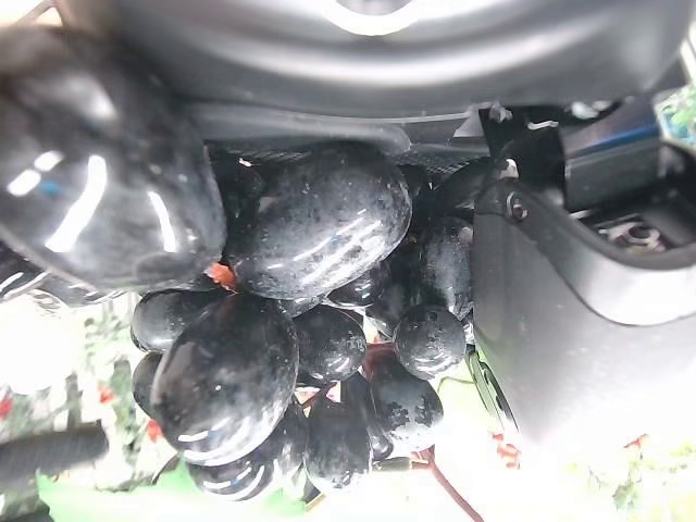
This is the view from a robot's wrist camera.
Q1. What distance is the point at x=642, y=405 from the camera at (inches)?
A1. Depth: 2.7in.

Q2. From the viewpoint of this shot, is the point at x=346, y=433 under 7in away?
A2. Yes

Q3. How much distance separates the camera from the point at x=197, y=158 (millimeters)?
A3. Looks like 60mm.

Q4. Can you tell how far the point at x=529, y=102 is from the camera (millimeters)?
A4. 60mm from the camera.

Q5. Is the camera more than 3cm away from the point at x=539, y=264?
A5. Yes

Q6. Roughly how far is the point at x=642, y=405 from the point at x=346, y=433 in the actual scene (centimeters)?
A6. Estimated: 7.6cm.

